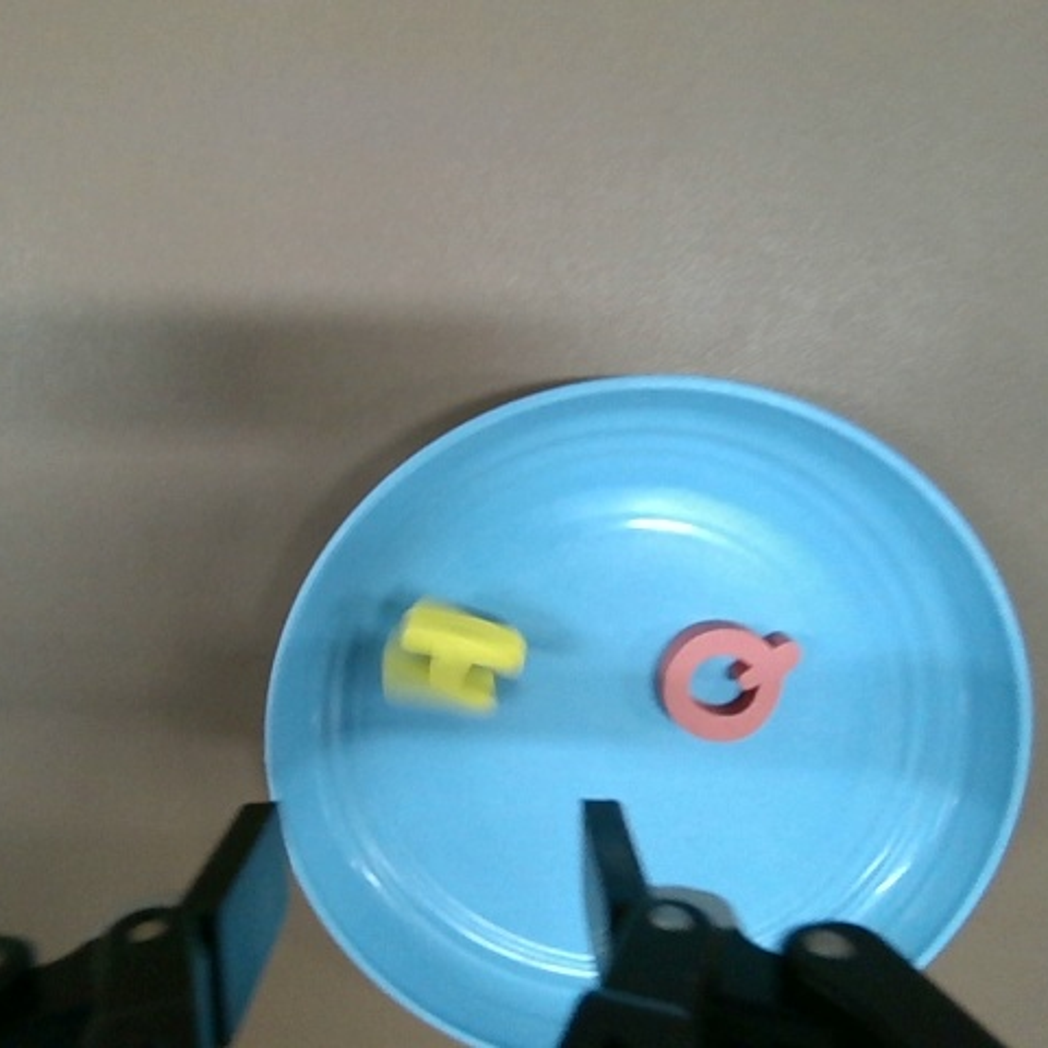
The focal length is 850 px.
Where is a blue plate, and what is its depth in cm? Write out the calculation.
Position in the image: (605, 514)
Endpoints: (271, 778), (1011, 615)
Size in pixels = sqrt((1011 - 271)**2 + (778 - 615)**2) = 758 px
Actual size ~ 19.1 cm
Distance from the camera = focal length * actual size / size in pixels = 850 * 19.1 / 758 = 21.4 cm
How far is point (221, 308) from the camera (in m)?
0.222
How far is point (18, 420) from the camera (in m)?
0.229
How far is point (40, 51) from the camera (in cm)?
21.0
